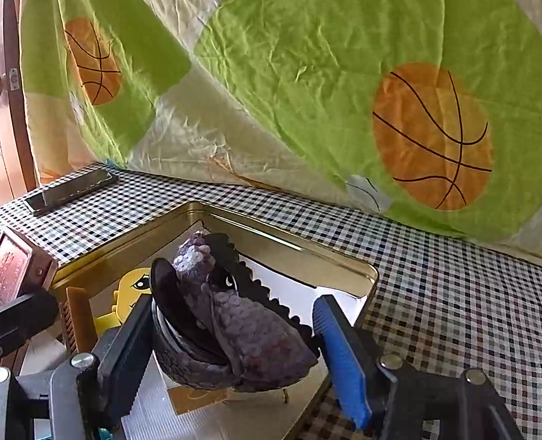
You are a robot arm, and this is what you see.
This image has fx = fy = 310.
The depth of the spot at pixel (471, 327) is 23.3 cm.
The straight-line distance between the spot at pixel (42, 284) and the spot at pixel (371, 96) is 33.1 cm.
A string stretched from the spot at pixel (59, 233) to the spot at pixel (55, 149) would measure 33.4 cm.
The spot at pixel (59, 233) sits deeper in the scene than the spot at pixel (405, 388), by 25.3 cm.
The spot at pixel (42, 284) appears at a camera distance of 10.6 cm.
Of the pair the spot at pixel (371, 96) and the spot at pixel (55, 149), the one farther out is the spot at pixel (55, 149).
